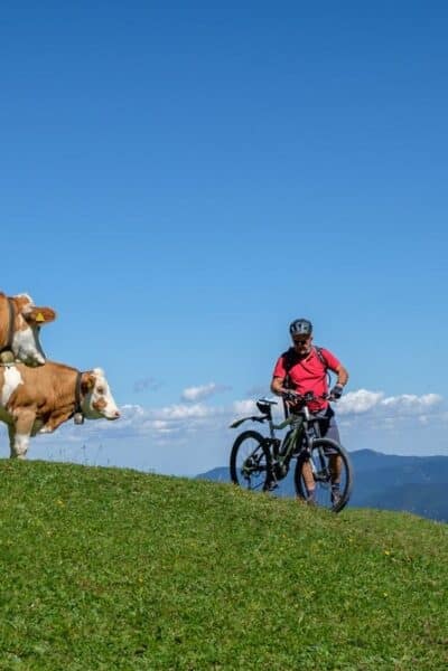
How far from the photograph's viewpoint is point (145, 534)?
48.0 ft

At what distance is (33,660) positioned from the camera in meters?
9.88

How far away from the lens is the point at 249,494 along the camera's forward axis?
1845cm

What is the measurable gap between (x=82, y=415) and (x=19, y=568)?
33.8 ft

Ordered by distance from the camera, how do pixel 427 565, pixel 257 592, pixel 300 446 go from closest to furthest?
pixel 257 592 → pixel 427 565 → pixel 300 446

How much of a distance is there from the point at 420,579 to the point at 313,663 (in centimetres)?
445

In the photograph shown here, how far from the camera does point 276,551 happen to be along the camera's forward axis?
48.2ft

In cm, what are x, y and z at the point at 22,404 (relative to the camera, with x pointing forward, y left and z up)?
(2073, 431, -148)

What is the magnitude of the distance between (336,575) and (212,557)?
71.2 inches

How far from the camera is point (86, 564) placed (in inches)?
503

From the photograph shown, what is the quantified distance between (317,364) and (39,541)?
7.50 m

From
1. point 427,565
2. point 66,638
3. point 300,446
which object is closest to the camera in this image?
point 66,638

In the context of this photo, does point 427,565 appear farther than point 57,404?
No

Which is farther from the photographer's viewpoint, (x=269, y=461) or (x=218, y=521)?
(x=269, y=461)

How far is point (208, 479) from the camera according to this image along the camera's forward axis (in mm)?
20031

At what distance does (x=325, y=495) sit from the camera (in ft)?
61.6

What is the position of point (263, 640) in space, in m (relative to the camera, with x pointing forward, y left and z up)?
(11.05, -0.45, -3.49)

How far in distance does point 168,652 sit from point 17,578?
2.41 metres

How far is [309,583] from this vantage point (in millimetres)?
13406

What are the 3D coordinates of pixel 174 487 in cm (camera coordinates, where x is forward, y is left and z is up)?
(1811, 93, -284)

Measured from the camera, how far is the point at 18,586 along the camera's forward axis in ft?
38.2

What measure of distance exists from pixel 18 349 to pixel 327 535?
648cm

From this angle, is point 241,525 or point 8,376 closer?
point 241,525
